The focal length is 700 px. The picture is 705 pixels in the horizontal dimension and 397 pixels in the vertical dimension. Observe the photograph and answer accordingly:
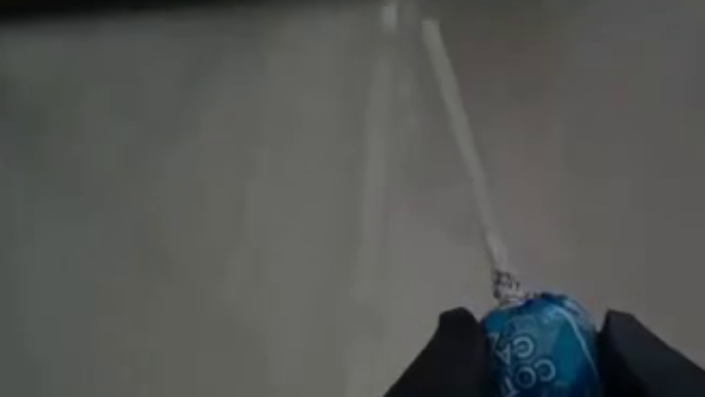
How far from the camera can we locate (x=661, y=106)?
34.0 cm

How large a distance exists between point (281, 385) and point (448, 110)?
0.167m

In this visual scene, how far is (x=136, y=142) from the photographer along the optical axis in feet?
1.388

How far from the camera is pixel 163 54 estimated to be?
1.529ft

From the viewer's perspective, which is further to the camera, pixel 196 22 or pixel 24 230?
pixel 196 22

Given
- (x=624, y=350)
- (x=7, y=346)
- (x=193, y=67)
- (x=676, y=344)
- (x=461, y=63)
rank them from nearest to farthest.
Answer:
(x=624, y=350) < (x=676, y=344) < (x=7, y=346) < (x=461, y=63) < (x=193, y=67)

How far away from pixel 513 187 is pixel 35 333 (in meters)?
0.238

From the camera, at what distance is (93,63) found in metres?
0.478

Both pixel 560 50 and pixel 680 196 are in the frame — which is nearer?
pixel 680 196

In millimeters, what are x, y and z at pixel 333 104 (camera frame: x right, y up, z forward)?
(-9, 53, 402)

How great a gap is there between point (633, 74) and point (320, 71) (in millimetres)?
179

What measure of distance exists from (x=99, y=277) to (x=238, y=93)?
129mm

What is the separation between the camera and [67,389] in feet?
1.094

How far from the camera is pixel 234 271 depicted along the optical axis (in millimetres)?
348

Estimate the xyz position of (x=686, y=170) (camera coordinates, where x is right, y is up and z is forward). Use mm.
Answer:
(160, 14, 313)

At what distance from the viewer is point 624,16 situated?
385mm

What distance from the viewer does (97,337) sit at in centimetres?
34.6
